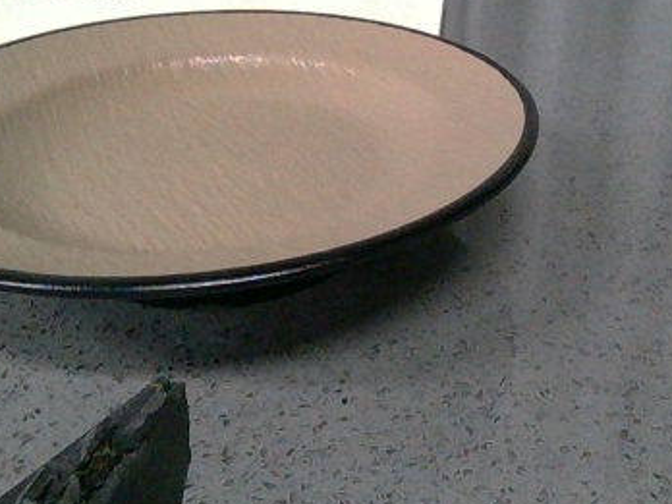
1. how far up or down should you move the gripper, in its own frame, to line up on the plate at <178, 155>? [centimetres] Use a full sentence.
The up/down move of the end effector in its own frame that lines it up with the plate at <178, 155> is 5.1 centimetres down.
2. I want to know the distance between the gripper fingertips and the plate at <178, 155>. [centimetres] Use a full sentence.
The separation between the fingertips and the plate at <178, 155> measures 22.0 centimetres.
